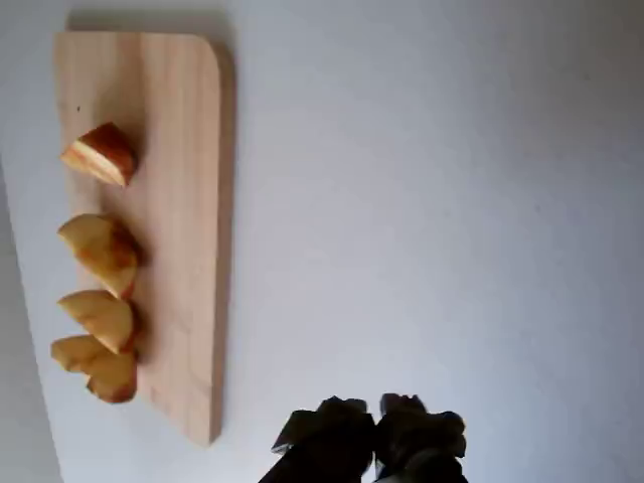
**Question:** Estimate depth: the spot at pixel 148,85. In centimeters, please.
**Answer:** 16.4 cm.

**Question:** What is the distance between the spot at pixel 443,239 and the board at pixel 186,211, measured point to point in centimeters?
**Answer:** 12.0 cm.

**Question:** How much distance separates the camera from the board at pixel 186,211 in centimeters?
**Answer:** 17.5 cm.

